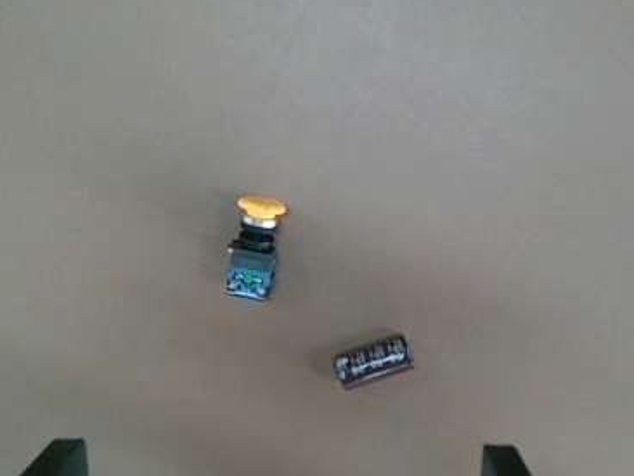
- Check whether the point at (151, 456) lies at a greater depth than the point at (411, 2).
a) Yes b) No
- a)
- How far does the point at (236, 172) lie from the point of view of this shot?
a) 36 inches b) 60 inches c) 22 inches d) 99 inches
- c)
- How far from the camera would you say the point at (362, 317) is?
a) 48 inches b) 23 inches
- b)
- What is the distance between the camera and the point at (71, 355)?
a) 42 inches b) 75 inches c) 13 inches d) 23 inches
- d)
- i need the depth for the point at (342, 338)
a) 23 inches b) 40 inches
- a)
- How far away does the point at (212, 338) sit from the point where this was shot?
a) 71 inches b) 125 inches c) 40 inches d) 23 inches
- d)
